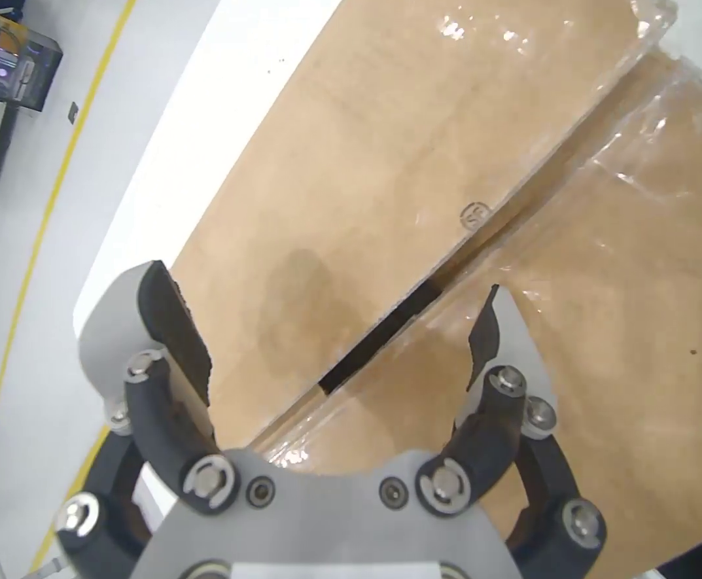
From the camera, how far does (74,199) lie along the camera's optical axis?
168.8 cm

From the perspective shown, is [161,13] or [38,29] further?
[38,29]

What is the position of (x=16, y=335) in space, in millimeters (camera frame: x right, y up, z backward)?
(-2642, -380, -2179)

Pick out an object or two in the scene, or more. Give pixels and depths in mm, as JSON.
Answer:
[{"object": "brown cardboard box", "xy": [381, 153], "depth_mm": 128}]

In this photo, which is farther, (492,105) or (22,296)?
(22,296)

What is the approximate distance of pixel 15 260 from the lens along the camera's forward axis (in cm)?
211.1

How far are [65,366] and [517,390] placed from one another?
2592 mm

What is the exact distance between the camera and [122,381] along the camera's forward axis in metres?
0.080

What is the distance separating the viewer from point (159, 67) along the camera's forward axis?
1.316 meters

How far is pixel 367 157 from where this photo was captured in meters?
0.131

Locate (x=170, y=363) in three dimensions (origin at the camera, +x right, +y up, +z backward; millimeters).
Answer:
(-48, -20, -81)

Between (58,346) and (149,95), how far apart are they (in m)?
1.681

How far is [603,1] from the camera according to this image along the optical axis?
0.091 m

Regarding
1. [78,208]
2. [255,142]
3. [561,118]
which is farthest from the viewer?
[78,208]

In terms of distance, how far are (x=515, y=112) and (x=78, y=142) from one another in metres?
2.423

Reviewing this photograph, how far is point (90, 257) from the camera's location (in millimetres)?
1631

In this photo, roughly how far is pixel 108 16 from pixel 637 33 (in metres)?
2.489

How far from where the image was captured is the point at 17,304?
2125 millimetres
